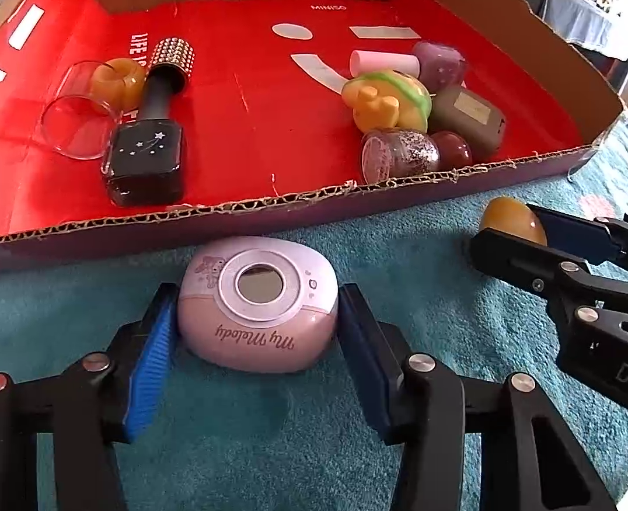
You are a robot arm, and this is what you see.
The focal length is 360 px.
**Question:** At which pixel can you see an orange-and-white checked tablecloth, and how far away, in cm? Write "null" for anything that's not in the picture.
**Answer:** null

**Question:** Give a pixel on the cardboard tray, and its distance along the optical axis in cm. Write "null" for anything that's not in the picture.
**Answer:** (235, 219), 10.9 cm

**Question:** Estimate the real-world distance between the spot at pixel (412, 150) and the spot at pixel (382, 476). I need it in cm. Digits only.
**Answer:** 12.7

